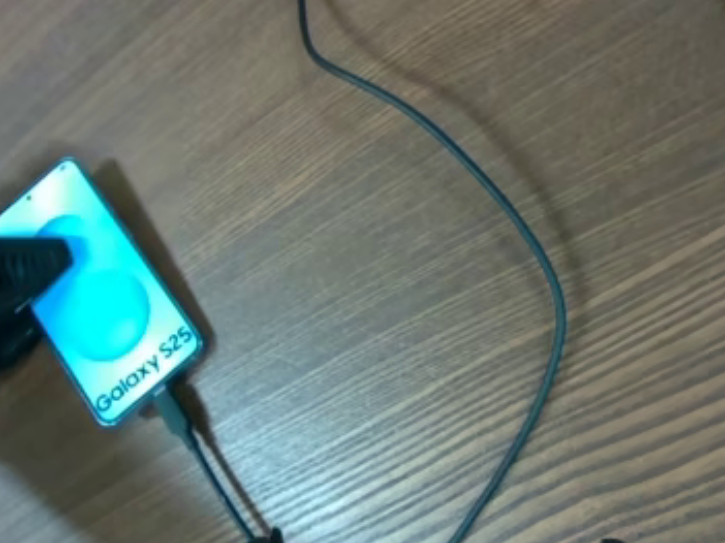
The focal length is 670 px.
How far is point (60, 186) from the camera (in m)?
0.374
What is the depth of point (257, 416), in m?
0.333
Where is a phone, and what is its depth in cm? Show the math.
Location: (124, 337)
Edges: (42, 326), (141, 254)
Span in pixels = sqrt((141 - 42)^2 + (326 - 254)^2) = 122 px
True span ≈ 6.8 cm
Distance from the camera = focal length * true span / span in pixels = 670 * 6.8 / 122 = 37.3 cm
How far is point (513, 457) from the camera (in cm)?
28.2
